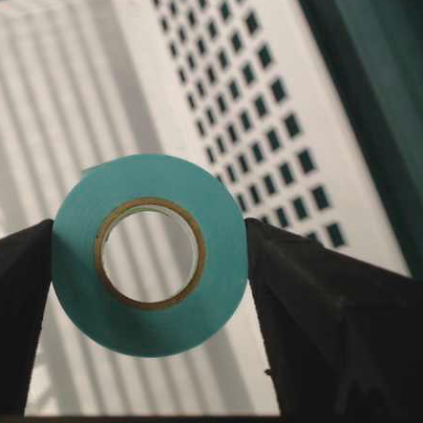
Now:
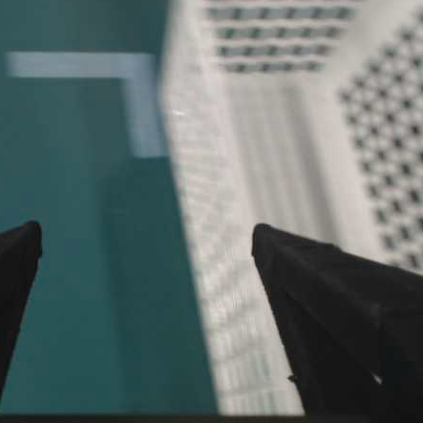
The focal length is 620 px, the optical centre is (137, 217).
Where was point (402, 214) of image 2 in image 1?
[219, 126]
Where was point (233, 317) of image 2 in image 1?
hidden
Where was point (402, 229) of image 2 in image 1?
[222, 143]
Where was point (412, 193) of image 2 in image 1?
[223, 102]
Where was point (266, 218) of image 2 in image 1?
[84, 153]
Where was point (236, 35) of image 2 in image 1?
out of view
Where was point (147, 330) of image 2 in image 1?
out of view
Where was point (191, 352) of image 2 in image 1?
hidden
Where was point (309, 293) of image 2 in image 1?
on the gripper
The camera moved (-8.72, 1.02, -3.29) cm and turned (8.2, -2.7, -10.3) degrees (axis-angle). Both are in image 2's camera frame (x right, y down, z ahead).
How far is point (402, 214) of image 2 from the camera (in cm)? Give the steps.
Match in image 1: (219, 126)
Lens distortion: small
Without the rotation = (219, 126) rotated by (-8.2, 2.7, 10.3) degrees = (255, 233)
Shift in x = 255 - 402 = -147 px
Pixels from centre = 255 - 137 = 118 px
Depth = (focal length * move right - pixels from centre * move ahead) / shift = (620 * (-8.72) - 118 * (-3.29)) / (-147) = (-5406.4 - (-388.22)) / (-147) = -5018.18 / (-147) = 34.1 cm
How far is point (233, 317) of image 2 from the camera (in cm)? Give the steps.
Match in image 1: hidden, so can't triangulate
Depth ~ 28.2 cm
